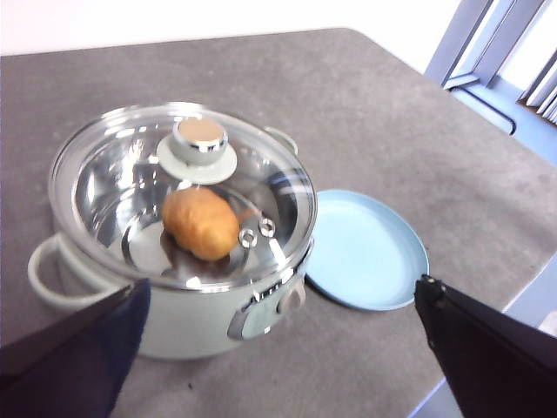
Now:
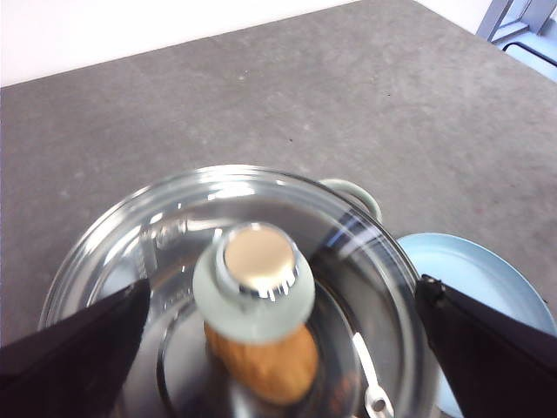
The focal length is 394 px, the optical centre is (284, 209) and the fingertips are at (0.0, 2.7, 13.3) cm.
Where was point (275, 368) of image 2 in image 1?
[208, 226]
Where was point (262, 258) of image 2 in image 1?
[203, 135]
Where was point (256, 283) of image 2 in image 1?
[197, 143]
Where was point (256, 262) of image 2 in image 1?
[200, 136]
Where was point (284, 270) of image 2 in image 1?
[215, 140]
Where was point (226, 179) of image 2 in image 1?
[187, 114]
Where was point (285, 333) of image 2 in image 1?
[213, 181]
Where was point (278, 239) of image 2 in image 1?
[215, 127]
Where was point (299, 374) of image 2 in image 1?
[225, 235]
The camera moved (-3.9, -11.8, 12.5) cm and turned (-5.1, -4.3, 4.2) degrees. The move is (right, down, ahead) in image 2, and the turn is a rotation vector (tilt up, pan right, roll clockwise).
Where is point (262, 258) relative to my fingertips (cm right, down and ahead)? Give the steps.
Match in image 1: (203, 135)
Lens distortion: small
Without the rotation = (203, 135) rotated by (5.1, 4.3, -4.2) degrees = (226, 104)
Shift in y = 104 - 258 = -154 px
Pixels from centre = 104 - 209 = -105 px
Depth = (focal length · move down - pixels from centre · move ahead) / shift = (394 · (-11.8) - (-105) · 12.5) / (-154) = (-4649.2 - (-1312.5)) / (-154) = -3336.7 / (-154) = 21.7 cm
Right of the camera = (x - centre x) · depth / focal length = (262 - 284) · 21.7 / 394 = -1.2 cm
Down from the camera = (y - centre y) · depth / focal length = (258 - 209) · 21.7 / 394 = 2.7 cm
From the fingertips = (right, down, depth) - fingertips = (-1.2, 2.7, 21.7) - (0.0, 2.7, 13.3) = (-1.2, 0.0, 8.4) cm
Is that point where the fingertips would close? no
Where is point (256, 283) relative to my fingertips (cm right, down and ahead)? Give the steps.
Match in image 1: (197, 143)
Lens distortion: small
Without the rotation = (197, 143) rotated by (5.1, 4.3, -4.2) degrees = (220, 113)
Shift in y = 113 - 283 = -170 px
Pixels from centre = 113 - 209 = -96 px
Depth = (focal length · move down - pixels from centre · move ahead) / shift = (394 · (-11.8) - (-96) · 12.5) / (-170) = (-4649.2 - (-1200)) / (-170) = -3449.2 / (-170) = 20.3 cm
Right of the camera = (x - centre x) · depth / focal length = (256 - 284) · 20.3 / 394 = -1.4 cm
Down from the camera = (y - centre y) · depth / focal length = (283 - 209) · 20.3 / 394 = 3.8 cm
From the fingertips = (right, down, depth) - fingertips = (-1.4, 3.8, 20.3) - (0.0, 2.7, 13.3) = (-1.4, 1.1, 7.0) cm
Is that point where the fingertips would close? no
